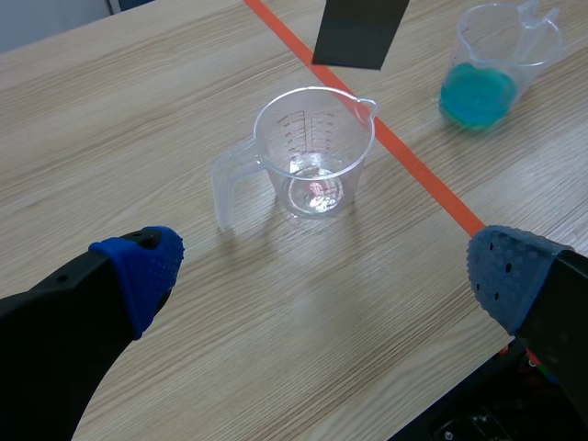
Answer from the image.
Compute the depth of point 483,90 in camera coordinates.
about 0.343 m

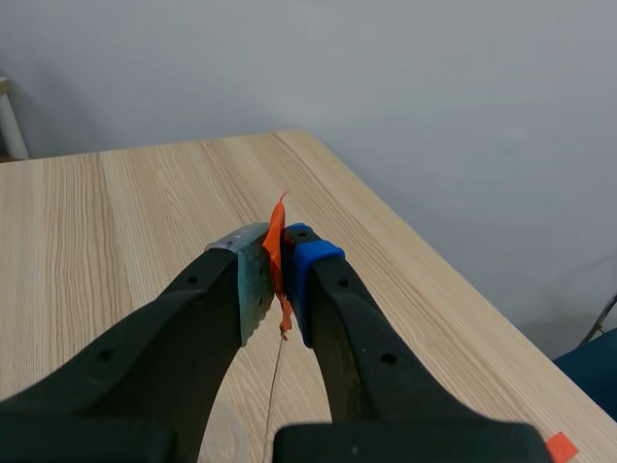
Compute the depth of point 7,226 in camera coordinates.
about 0.479 m

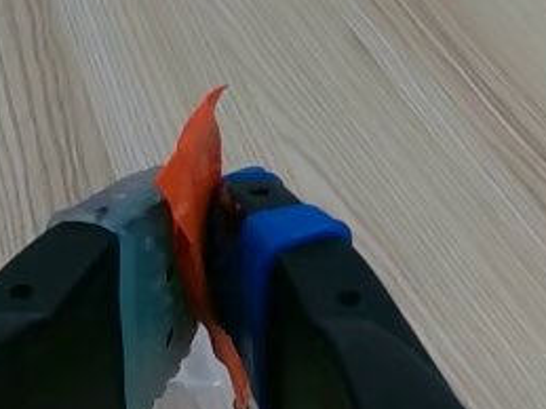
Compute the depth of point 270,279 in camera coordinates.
about 0.102 m

